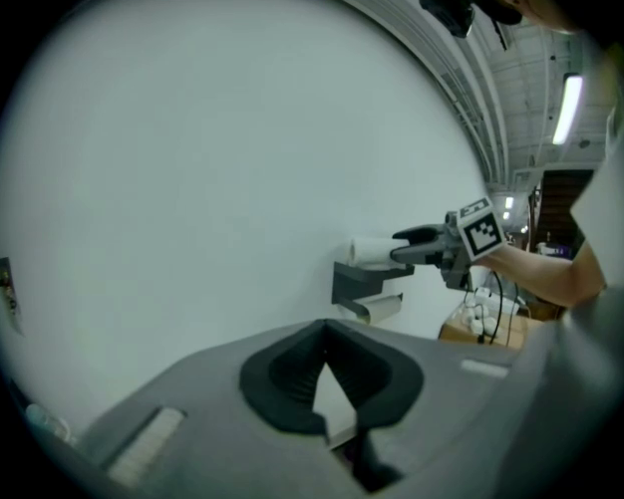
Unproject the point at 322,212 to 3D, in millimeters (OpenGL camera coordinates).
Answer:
(19, 68, -271)

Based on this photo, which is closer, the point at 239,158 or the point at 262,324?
the point at 239,158

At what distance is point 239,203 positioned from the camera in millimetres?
210

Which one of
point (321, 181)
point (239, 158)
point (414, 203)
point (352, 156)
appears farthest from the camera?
point (414, 203)

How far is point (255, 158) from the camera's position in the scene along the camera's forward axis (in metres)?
0.211

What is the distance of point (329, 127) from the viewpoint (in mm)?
262

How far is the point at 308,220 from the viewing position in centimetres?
26.1

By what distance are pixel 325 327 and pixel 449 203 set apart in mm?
867

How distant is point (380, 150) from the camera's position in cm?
32.9

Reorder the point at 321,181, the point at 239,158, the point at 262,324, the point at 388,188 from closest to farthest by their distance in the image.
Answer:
1. the point at 239,158
2. the point at 262,324
3. the point at 321,181
4. the point at 388,188

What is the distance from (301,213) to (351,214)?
111 mm

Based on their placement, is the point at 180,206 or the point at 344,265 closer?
the point at 180,206

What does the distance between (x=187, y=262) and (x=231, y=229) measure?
0.269 ft

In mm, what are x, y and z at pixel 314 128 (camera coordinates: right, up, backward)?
(4, 238, -248)

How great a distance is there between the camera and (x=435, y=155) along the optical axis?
493 millimetres

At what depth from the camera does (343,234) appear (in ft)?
0.973

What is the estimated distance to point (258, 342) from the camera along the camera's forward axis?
0.073 m

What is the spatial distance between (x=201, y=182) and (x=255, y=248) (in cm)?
12.9

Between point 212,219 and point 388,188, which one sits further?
point 388,188

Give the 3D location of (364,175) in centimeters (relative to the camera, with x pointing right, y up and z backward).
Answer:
(11.9, 16.8, -31.0)

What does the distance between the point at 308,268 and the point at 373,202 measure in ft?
0.707

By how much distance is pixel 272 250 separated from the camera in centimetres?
23.9

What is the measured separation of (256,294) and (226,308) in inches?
2.10
